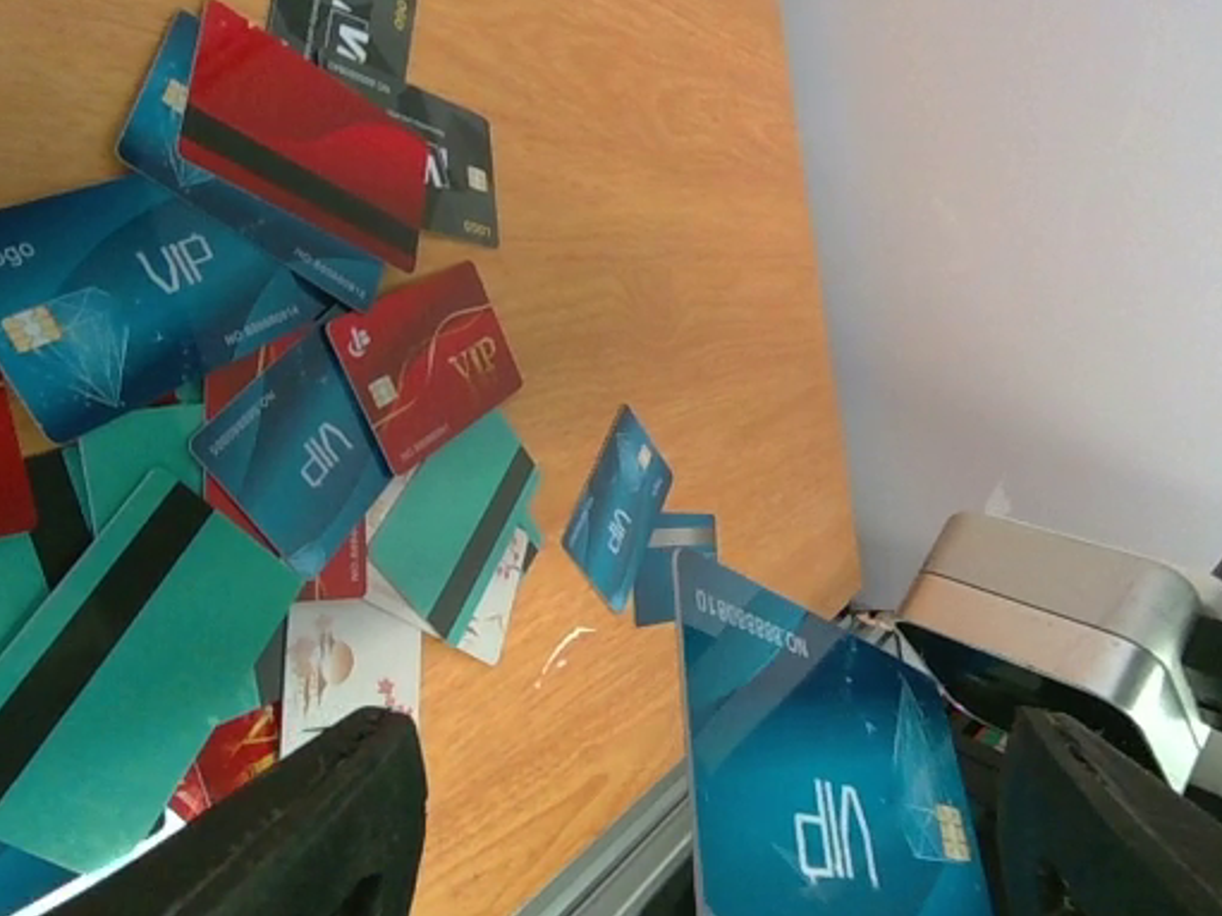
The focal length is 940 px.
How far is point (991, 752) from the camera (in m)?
0.190
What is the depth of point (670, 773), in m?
0.450
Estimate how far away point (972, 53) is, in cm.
66.2
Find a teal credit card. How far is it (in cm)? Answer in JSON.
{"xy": [72, 742], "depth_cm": 21.4}
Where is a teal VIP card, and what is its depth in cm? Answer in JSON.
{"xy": [438, 544], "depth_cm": 32.3}
